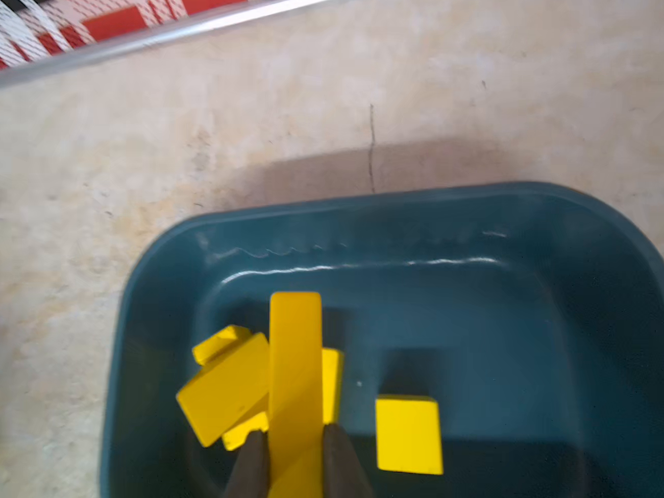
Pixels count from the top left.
- Depth of pixel x=599, y=378 from the viewer?
(A) 0.055 m (B) 0.181 m (C) 0.100 m (D) 0.327 m
- B
- what is distance of pixel x=87, y=402 to the camera
(A) 0.227 m (B) 0.130 m (C) 0.398 m
- A
- Estimate the distance from the camera to pixel x=3, y=36.
(A) 1.481 m (B) 0.715 m (C) 0.345 m (D) 3.069 m
- C
- camera to pixel x=539, y=346 distance pls
(A) 0.202 m (B) 0.350 m
- A
- Quick sanity check: pixel x=322, y=207 more than 0.3 m out from the camera?
(A) Yes (B) No
- B
- Pixel x=233, y=180 and pixel x=534, y=345: which one is nearer to the camera?
(A) pixel x=534, y=345 (B) pixel x=233, y=180
- A
